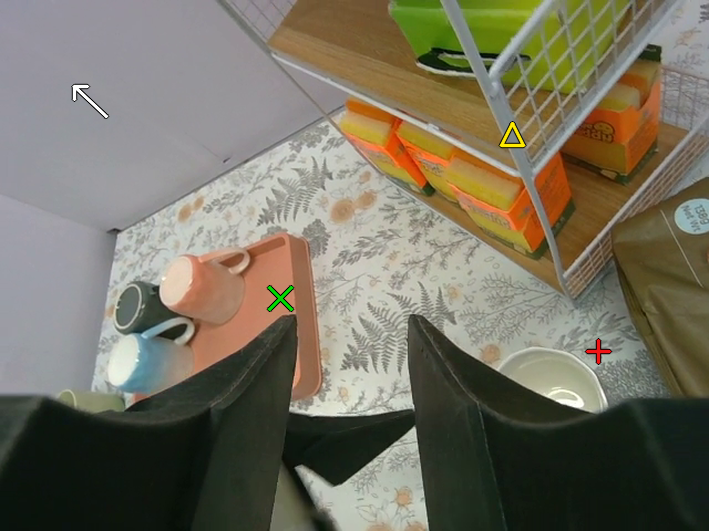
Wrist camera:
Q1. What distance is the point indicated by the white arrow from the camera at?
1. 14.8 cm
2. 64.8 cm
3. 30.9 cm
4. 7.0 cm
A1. 2.

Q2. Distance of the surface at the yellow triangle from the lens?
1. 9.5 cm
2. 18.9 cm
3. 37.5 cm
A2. 2.

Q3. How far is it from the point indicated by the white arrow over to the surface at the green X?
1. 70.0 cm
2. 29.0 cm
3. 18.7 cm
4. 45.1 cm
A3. 4.

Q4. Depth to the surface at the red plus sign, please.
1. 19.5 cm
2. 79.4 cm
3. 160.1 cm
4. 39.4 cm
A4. 4.

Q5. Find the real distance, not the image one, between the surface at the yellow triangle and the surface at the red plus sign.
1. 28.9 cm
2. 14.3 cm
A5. 1.

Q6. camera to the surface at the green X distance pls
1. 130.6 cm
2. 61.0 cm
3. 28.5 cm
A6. 2.

